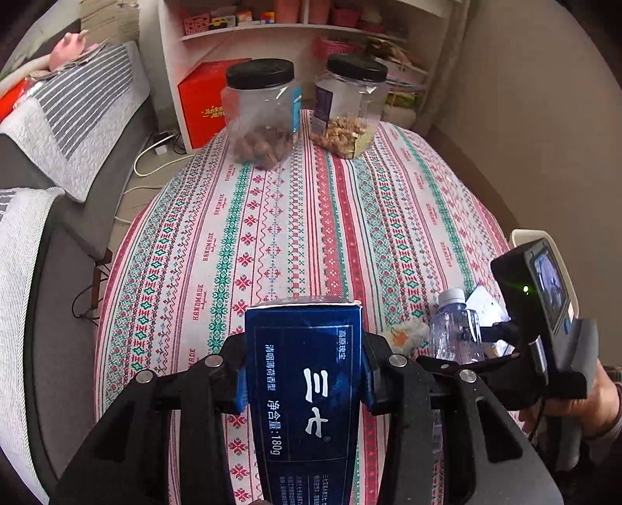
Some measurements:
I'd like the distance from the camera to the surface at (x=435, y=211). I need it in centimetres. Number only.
33.0
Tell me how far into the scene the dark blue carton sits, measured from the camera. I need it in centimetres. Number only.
7.4
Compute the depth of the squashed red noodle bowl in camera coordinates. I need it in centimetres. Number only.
Not in view.
